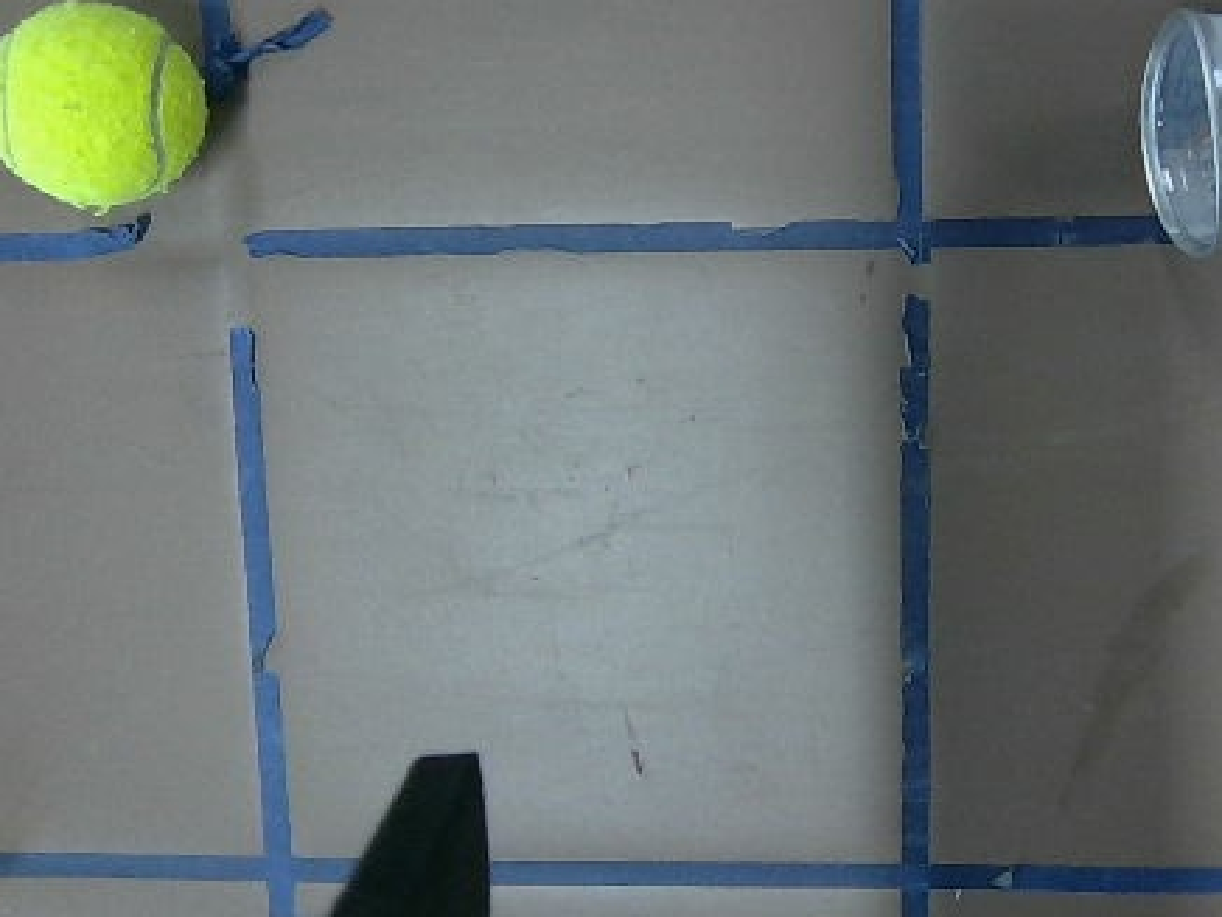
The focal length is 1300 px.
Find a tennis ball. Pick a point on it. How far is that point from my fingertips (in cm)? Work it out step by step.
Where the fingertips would meet: at (870, 781), depth: about 16.0 cm
Tennis ball: at (93, 107), depth: about 40.0 cm
Ahead = object depth - fingertip depth = 40.0 - 16.0 = 24.0 cm
Right of the fingertips: about -22.2 cm
Down from the fingertips: about -12.1 cm
Total distance = sqrt(ahead^2 + right^2 + down^2) = sqrt(24.0^2 + (-22.2)^2 + (-12.1)^2) = 34.9 cm
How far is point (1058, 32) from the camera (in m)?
0.438
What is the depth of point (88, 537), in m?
0.479
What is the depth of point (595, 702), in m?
0.478
